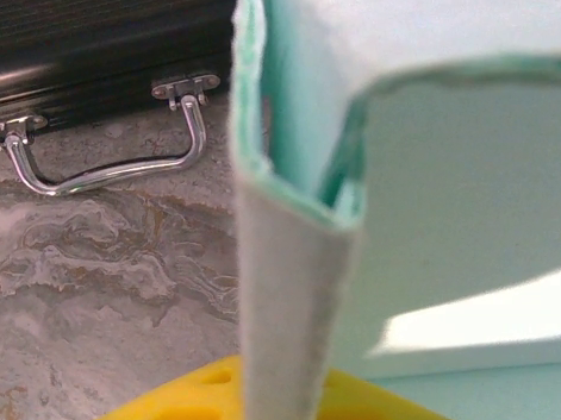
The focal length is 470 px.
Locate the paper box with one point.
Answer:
(285,281)

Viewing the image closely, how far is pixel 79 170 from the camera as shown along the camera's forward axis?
0.856ft

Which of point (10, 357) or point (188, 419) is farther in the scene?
point (10, 357)

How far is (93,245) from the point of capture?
0.24 meters

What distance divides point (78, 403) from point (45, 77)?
157 mm

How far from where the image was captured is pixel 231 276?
9.17 inches

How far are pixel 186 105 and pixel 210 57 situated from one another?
2.7 centimetres

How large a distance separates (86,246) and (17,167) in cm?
5.6

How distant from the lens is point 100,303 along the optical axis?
233 mm

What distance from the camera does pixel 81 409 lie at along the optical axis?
0.22 m

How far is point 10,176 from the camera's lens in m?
0.26

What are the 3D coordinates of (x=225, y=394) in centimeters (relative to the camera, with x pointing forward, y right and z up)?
(7.4, -0.9, -2.9)

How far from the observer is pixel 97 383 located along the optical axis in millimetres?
220

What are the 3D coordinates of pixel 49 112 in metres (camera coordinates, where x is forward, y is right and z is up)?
(0.239, -0.121, 0.051)

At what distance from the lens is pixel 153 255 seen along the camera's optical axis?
0.24m

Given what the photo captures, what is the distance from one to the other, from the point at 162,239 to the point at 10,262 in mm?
85

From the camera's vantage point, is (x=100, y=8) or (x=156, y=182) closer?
(x=100, y=8)

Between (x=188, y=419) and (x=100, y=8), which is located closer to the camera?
(x=188, y=419)
